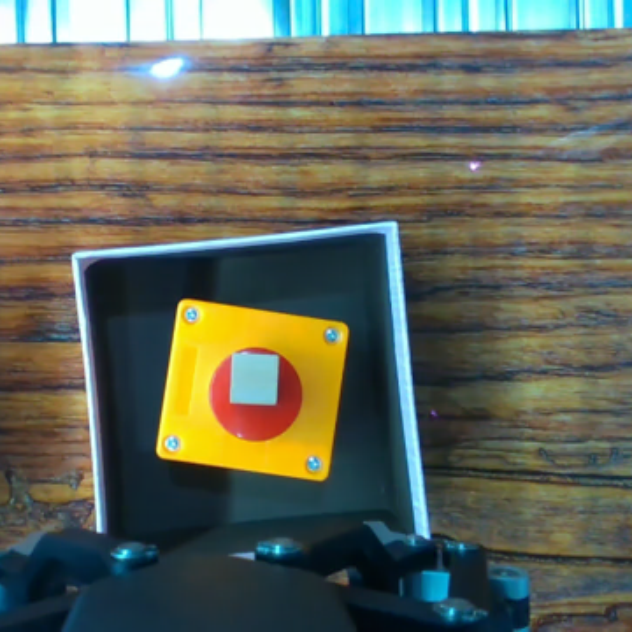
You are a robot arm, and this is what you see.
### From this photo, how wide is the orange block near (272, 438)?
roughly 3.0 inches

